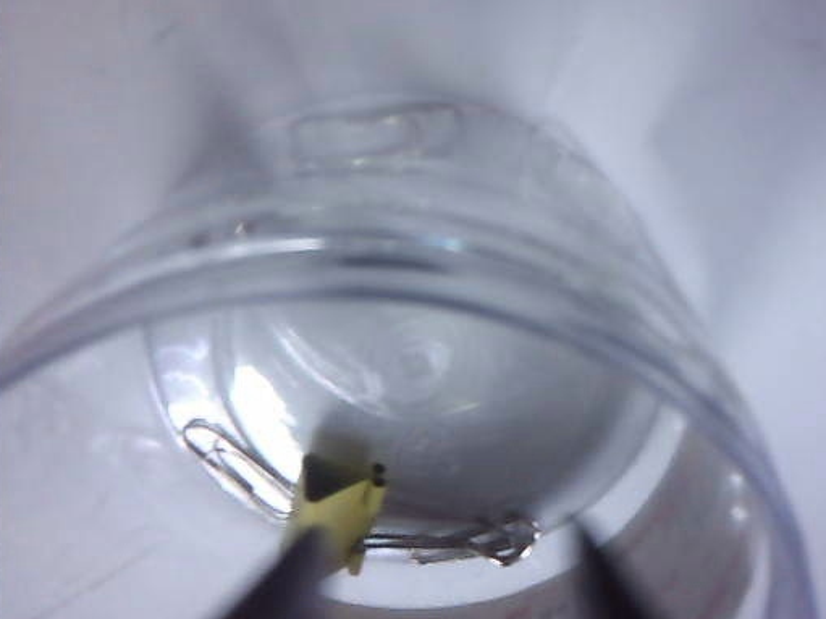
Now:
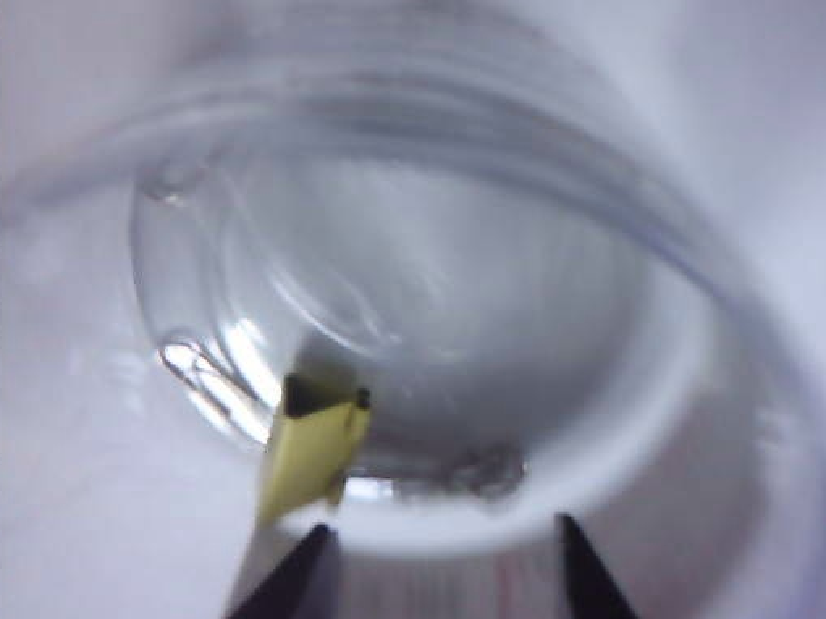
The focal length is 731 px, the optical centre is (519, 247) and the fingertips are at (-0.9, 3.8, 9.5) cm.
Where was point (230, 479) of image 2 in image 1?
[255, 549]
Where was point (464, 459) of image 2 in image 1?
[477, 527]
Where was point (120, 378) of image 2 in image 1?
[145, 461]
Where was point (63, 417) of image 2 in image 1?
[92, 499]
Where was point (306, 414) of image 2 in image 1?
[326, 496]
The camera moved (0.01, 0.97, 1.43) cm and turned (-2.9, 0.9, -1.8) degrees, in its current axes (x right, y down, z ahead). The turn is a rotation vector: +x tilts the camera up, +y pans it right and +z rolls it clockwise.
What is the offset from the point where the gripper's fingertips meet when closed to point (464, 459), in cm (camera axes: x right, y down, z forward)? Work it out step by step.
In image 1: (477, 527)
Lens distortion: small
With the camera's turn undone = (477, 527) rotated by (2.9, -0.9, 1.8) degrees = (458, 484)
Shift in y = 484 - 459 = 25 px
Pixels from centre = 484 - 247 = 237 px
Depth = (focal length * move down - pixels from centre * move ahead) / shift = (731 * 0.97 - 237 * 1.43) / 25 = (709.07 - 338.91) / 25 = 370.16 / 25 = 14.8 cm
Right of the camera = (x - centre x) * depth / focal length = (464 - 519) * 14.8 / 731 = -1.1 cm
Down from the camera = (y - centre y) * depth / focal length = (459 - 247) * 14.8 / 731 = 4.3 cm
From the fingertips = (right, down, depth) - fingertips = (-1.1, 4.3, 14.8) - (-0.9, 3.8, 9.5) = (-0.2, 0.5, 5.3) cm
Between the fingers? no
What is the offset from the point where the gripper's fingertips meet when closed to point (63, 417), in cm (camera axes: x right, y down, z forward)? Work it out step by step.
In image 1: (92, 499)
Lens distortion: small
With the camera's turn undone = (92, 499) rotated by (2.9, -0.9, 1.8) degrees = (76, 447)
Shift in y = 447 - 417 = 30 px
Pixels from centre = 447 - 247 = 200 px
Depth = (focal length * move down - pixels from centre * move ahead) / shift = (731 * 0.97 - 200 * 1.43) / 30 = (709.07 - 286) / 30 = 423.07 / 30 = 14.1 cm
Right of the camera = (x - centre x) * depth / focal length = (63 - 519) * 14.1 / 731 = -8.8 cm
Down from the camera = (y - centre y) * depth / focal length = (417 - 247) * 14.1 / 731 = 3.3 cm
From the fingertips = (right, down, depth) - fingertips = (-8.8, 3.3, 14.1) - (-0.9, 3.8, 9.5) = (-7.9, -0.5, 4.6) cm
Between the fingers? no
